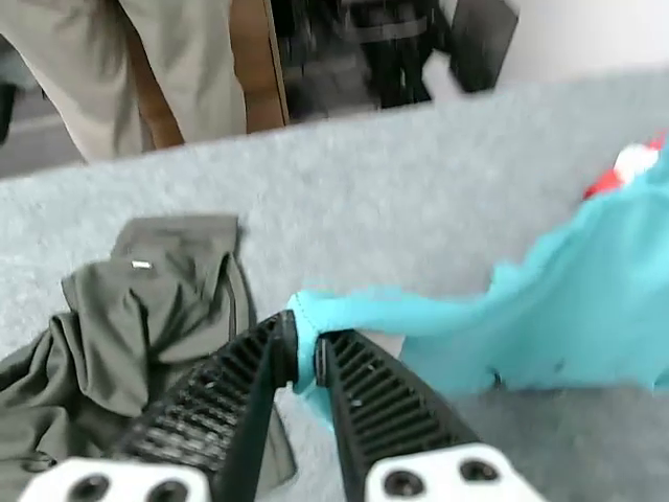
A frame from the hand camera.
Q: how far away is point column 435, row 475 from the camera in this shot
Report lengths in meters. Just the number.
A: 0.072
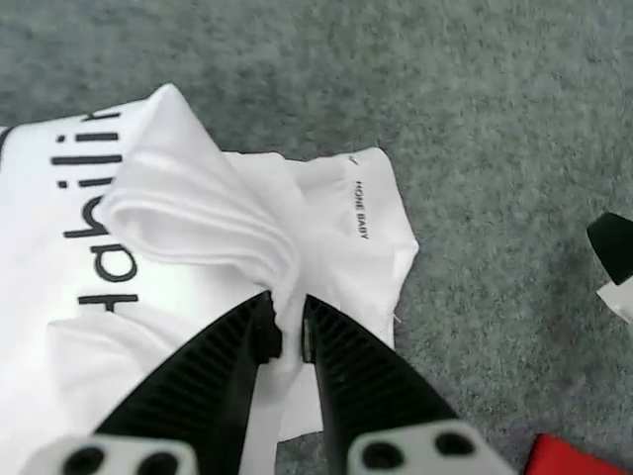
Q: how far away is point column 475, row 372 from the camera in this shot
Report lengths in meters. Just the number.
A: 0.244
